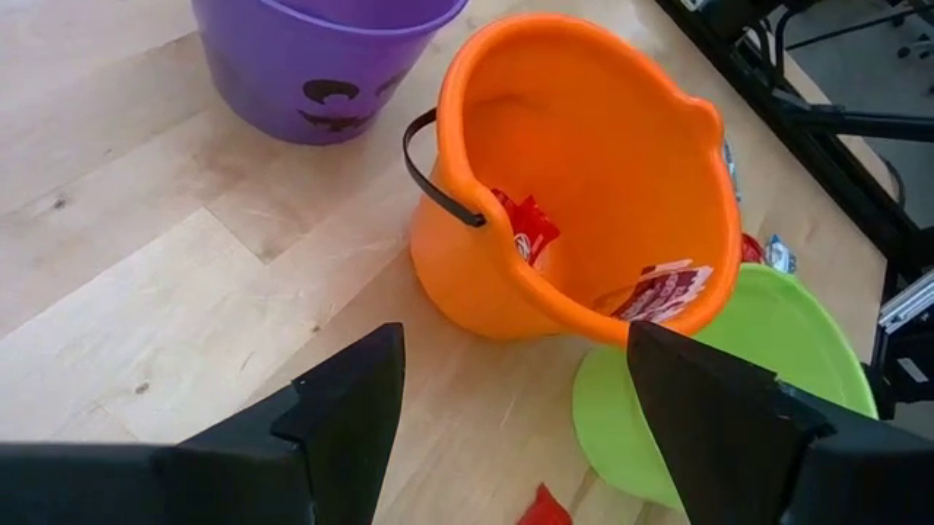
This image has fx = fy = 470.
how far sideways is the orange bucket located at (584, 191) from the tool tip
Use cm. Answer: 6.5 cm right, roughly.
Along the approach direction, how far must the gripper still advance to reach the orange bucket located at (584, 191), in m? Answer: 0.219 m along the approach axis.
